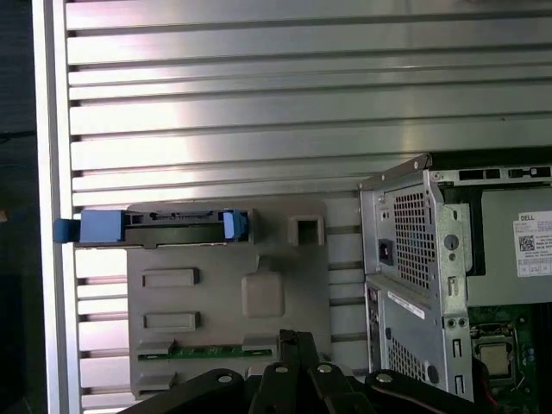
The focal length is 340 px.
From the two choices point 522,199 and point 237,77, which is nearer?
point 522,199

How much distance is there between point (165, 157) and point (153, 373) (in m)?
0.234

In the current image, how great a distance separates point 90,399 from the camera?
14.44 inches

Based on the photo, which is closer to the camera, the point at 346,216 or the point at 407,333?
the point at 407,333

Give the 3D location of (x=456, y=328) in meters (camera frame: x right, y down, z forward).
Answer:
(0.110, 0.071, 0.206)

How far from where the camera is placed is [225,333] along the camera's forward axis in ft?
1.201

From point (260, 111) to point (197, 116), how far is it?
0.229 ft

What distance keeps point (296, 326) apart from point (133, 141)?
272 mm

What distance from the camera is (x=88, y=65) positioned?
382mm

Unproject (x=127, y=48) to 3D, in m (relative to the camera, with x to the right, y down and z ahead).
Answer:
(-0.168, -0.184, 0.382)

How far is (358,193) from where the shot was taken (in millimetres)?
382

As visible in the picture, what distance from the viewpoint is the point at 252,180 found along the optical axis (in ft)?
1.249

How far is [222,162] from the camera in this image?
38.0 cm

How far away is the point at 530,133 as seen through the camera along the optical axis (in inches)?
15.39

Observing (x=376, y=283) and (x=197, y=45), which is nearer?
(x=376, y=283)

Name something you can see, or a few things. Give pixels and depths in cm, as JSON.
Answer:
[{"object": "fixture", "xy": [208, 260], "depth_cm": 36.8}, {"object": "disk", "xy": [156, 226], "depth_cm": 22.2}, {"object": "power supply", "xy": [509, 260], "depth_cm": 22.3}]

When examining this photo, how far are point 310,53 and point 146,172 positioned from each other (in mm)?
229

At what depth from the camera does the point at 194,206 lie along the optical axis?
1.216 feet
